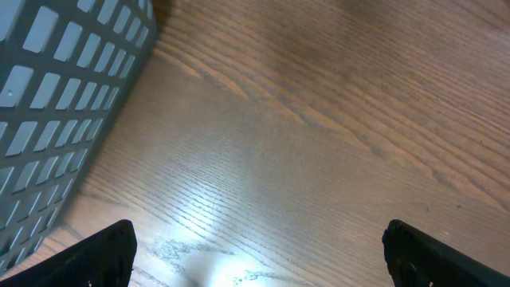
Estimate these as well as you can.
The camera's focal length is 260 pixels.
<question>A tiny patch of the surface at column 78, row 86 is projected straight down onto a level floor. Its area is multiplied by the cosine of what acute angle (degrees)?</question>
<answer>roughly 83 deg</answer>
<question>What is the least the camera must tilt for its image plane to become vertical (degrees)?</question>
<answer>roughly 87 deg</answer>
